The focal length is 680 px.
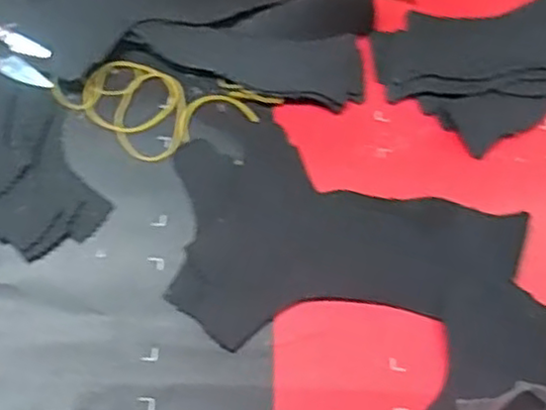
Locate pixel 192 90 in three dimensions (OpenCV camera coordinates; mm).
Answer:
(-47, -65, 390)

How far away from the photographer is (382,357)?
0.347m

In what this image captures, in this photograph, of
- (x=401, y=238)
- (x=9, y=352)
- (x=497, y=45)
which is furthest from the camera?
(x=497, y=45)

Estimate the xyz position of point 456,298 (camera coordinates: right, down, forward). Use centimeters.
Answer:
(9.4, 4.9, 36.2)

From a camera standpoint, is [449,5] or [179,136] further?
[449,5]

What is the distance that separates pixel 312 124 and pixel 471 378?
0.158 metres

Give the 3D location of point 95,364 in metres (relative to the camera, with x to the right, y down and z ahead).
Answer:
(-0.088, 0.079, 0.327)

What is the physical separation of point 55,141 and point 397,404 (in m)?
0.224

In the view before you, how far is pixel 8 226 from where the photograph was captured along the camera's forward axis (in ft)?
1.119

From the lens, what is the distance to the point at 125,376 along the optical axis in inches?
12.86

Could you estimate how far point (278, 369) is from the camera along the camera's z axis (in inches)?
13.27

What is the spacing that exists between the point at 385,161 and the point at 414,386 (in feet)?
0.400

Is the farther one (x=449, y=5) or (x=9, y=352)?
(x=449, y=5)

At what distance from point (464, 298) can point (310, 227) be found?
0.087m

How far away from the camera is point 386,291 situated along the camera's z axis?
0.360m

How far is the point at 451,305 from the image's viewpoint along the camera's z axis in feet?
1.182

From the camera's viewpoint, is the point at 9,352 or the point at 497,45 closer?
the point at 9,352

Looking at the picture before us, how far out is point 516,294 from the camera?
14.44 inches

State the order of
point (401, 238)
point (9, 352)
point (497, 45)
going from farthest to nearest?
1. point (497, 45)
2. point (401, 238)
3. point (9, 352)

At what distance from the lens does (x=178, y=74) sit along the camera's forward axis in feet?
1.290

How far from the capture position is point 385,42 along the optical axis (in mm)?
416

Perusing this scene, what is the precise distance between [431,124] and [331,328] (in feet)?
0.444

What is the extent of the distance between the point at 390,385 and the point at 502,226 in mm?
105
